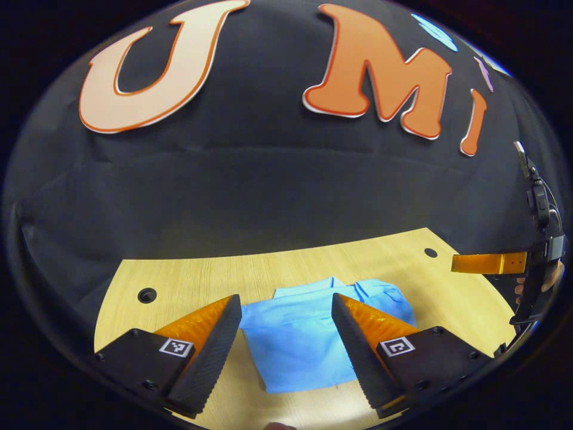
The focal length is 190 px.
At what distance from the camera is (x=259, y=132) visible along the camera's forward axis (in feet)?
0.88

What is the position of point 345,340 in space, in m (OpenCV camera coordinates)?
(0.040, 0.094, 0.097)

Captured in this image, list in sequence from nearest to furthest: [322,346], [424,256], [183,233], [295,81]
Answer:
[295,81] < [322,346] < [183,233] < [424,256]

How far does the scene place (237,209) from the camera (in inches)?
14.36

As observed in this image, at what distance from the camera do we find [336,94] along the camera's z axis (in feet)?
0.77

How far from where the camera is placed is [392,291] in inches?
14.43

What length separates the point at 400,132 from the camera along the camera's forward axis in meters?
0.30

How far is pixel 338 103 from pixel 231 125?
0.557 ft

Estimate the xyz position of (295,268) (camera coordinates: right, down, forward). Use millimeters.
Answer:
(22, 152, 460)

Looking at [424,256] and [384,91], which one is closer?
[384,91]

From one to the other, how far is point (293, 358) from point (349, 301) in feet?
0.77

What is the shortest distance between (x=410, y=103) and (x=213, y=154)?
38.5cm

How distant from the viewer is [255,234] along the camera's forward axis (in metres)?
0.43

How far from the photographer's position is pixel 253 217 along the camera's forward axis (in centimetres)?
38.9

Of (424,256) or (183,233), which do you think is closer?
(183,233)

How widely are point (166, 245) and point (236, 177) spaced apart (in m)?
0.27

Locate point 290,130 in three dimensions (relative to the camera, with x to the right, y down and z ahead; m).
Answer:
(0.007, -0.151, 0.274)

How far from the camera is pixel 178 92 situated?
0.18 m

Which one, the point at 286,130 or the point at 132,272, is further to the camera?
the point at 132,272

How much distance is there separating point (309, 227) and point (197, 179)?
27.9 centimetres

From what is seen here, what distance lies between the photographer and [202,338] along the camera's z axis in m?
0.08

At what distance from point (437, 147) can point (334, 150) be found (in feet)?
0.97

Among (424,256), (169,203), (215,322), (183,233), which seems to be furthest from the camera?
(424,256)
